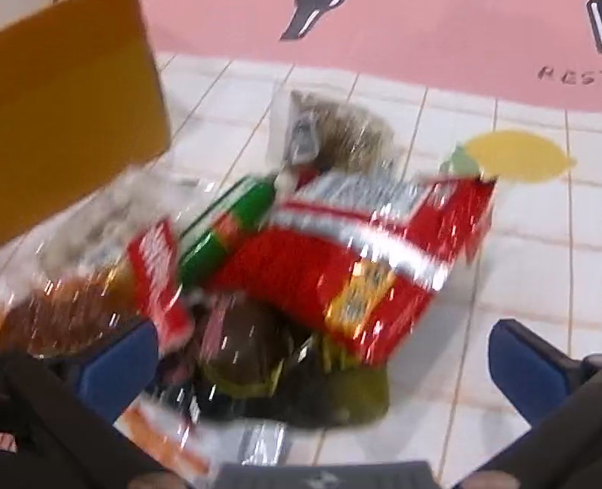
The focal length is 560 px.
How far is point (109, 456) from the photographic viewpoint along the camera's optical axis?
6.5 centimetres

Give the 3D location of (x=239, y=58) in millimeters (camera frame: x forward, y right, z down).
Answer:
(406, -47, -138)

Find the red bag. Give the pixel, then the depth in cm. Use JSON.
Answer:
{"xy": [364, 262], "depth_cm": 20.4}

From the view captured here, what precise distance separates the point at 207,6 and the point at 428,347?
37.1cm

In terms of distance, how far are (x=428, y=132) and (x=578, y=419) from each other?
0.286 meters

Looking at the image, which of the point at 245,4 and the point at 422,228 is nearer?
the point at 422,228

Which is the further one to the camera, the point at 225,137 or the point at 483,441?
the point at 225,137

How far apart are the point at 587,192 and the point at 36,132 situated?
1.004 feet

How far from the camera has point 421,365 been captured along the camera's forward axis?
23.9 cm

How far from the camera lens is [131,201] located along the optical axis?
11.48 inches

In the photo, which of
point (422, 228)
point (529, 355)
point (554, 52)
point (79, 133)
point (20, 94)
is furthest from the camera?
point (554, 52)

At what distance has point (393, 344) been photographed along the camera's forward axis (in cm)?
19.0

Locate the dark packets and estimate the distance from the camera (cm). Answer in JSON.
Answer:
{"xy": [257, 361], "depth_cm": 21.8}

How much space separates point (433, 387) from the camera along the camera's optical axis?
232mm

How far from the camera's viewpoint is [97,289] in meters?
0.243

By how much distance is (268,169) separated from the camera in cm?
32.5

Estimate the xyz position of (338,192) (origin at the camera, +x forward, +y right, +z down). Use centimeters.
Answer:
(23.5, 1.6, -2.1)

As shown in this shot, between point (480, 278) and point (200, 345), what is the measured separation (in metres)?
0.138

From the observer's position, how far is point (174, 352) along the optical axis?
0.214 m
